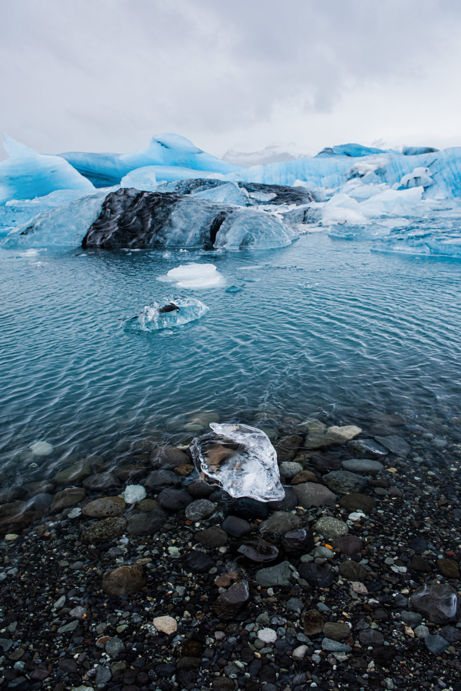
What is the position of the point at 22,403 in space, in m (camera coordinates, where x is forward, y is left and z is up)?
(5.77, 3.28, -0.91)

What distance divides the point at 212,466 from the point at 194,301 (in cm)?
615

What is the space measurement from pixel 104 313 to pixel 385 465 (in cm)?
806

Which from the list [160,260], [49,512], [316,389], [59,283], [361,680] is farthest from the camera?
[160,260]

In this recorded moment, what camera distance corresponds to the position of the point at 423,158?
134 ft

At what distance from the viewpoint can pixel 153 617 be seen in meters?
2.62

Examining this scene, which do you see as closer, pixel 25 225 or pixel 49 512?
pixel 49 512

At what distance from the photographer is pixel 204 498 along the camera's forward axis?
153 inches

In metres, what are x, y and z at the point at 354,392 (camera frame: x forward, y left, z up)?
(5.82, -1.99, -0.76)

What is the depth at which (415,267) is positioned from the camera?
50.8 feet

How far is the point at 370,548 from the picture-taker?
3.12 meters

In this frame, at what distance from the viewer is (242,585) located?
2.84 meters

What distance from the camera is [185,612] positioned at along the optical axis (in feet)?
8.69

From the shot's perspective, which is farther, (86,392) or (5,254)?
(5,254)

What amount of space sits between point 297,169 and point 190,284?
154 ft

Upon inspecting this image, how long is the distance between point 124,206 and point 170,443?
2066 cm

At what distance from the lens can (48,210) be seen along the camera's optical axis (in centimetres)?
2435

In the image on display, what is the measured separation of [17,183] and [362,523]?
37.0 meters

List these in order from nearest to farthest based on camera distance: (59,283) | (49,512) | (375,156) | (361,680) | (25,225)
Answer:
(361,680) → (49,512) → (59,283) → (25,225) → (375,156)

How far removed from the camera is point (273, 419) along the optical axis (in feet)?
17.1

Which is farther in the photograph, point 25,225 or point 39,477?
point 25,225

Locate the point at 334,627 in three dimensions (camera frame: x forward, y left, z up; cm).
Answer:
(249, -71, -192)

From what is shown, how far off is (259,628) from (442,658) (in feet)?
3.74
